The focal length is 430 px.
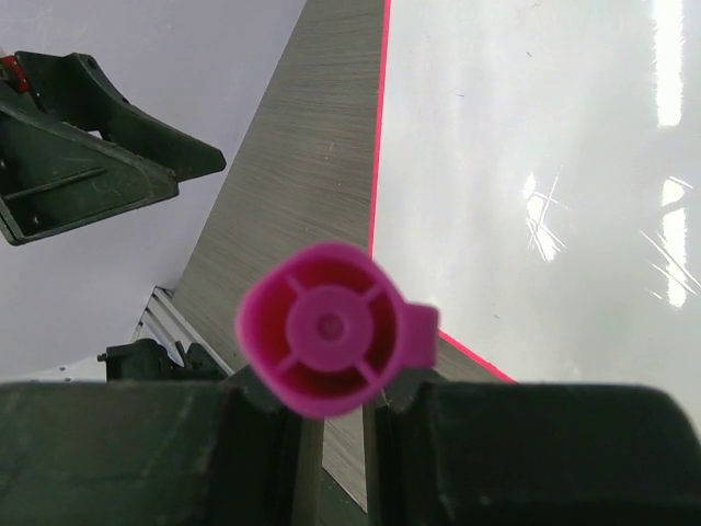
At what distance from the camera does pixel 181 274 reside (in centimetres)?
83.0

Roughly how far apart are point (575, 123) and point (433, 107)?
0.110 m

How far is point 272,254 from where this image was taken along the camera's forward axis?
1.960ft

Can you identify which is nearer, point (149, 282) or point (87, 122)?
point (87, 122)

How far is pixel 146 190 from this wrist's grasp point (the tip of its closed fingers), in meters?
0.140

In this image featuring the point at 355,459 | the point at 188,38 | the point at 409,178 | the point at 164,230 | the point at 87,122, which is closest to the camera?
the point at 87,122

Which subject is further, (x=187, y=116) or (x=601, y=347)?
(x=187, y=116)

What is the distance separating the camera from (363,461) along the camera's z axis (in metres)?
0.409

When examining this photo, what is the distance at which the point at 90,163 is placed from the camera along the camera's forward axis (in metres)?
0.217

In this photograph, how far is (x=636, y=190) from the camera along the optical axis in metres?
0.217

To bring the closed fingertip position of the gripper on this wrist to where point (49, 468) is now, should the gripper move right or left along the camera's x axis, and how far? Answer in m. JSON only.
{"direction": "left", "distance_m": 0.019}

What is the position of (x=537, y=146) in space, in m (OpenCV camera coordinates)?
(0.111, -0.070, 0.257)

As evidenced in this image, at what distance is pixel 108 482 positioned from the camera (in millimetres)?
30

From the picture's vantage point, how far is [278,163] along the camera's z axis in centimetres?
65.3

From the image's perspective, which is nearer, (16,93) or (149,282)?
(16,93)

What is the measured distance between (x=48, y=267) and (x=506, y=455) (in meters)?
0.822

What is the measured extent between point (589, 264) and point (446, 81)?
6.18 inches

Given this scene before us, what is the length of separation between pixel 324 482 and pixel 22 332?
57.9cm

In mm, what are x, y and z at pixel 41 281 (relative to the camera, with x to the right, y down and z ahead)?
(-500, 30, 682)

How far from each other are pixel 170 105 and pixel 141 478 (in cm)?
79.7

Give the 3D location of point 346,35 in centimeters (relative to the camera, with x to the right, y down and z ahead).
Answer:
(-0.8, -33.7, 63.4)

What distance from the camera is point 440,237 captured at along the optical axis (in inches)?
13.42

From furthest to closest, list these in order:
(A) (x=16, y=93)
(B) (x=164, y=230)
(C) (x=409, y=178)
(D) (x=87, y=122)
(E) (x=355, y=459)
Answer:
(B) (x=164, y=230)
(E) (x=355, y=459)
(C) (x=409, y=178)
(D) (x=87, y=122)
(A) (x=16, y=93)

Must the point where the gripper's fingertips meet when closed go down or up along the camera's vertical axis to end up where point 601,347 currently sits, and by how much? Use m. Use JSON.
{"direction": "down", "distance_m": 0.032}

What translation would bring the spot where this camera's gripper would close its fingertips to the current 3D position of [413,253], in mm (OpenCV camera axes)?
(56, -26, 222)

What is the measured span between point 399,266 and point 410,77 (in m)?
0.159

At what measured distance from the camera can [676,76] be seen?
193 millimetres
